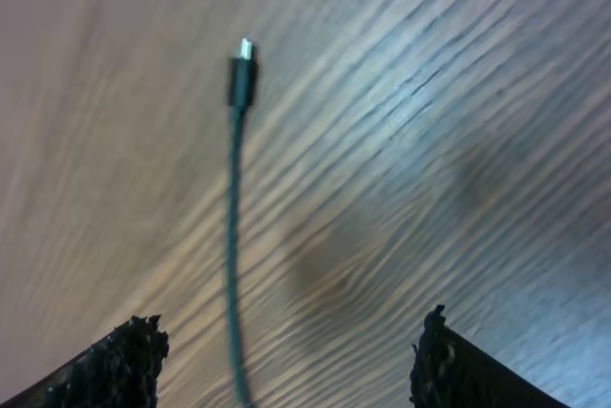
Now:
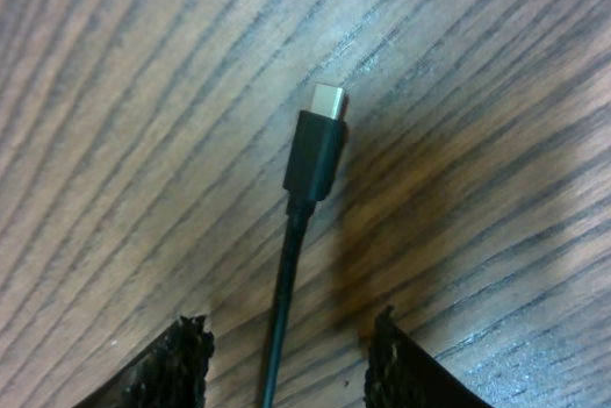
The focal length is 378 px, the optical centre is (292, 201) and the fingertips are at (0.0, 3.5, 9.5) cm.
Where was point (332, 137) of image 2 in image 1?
[246, 69]
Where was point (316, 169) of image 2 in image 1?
[238, 87]
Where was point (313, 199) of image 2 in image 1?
[240, 105]
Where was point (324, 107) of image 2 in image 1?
[239, 52]
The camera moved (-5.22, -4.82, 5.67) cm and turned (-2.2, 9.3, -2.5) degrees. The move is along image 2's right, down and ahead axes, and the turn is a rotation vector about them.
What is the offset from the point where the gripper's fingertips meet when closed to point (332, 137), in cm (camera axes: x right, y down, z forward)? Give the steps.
In image 1: (246, 69)
Lens distortion: small
With the camera's turn undone = (246, 69) rotated by (2.2, -9.3, 2.5) degrees = (187, 44)
Disparity in x = 187 − 332 = -145 px
Pixels from centre = 187 − 292 = -105 px
Depth = (focal length × move right − pixels from centre × move ahead) / disparity = (378 × (-5.22) − (-105) × 5.67) / (-145) = (-1973.16 − (-595.35)) / (-145) = -1377.81 / (-145) = 9.5 cm
Right of the camera = (x − centre x) × depth / focal length = (332 − 292) × 9.5 / 378 = 1.0 cm
Down from the camera = (y − centre y) × depth / focal length = (137 − 201) × 9.5 / 378 = -1.6 cm
From the fingertips = (right, down, depth) − fingertips = (1.0, -1.6, 9.5) − (0.0, 3.5, 9.5) = (1.0, -5.1, 0.0) cm
Between the fingers? no
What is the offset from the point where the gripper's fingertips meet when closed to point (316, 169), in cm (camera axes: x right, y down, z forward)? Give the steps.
In image 1: (238, 87)
Lens distortion: small
With the camera's turn undone = (238, 87) rotated by (2.2, -9.3, 2.5) degrees = (178, 63)
Disparity in x = 178 − 316 = -138 px
Pixels from centre = 178 − 292 = -114 px
Depth = (focal length × move right − pixels from centre × move ahead) / disparity = (378 × (-5.22) − (-114) × 5.67) / (-138) = (-1973.16 − (-646.38)) / (-138) = -1326.78 / (-138) = 9.6 cm
Right of the camera = (x − centre x) × depth / focal length = (316 − 292) × 9.6 / 378 = 0.6 cm
Down from the camera = (y − centre y) × depth / focal length = (169 − 201) × 9.6 / 378 = -0.8 cm
From the fingertips = (right, down, depth) − fingertips = (0.6, -0.8, 9.6) − (0.0, 3.5, 9.5) = (0.6, -4.3, 0.1) cm
Between the fingers? no
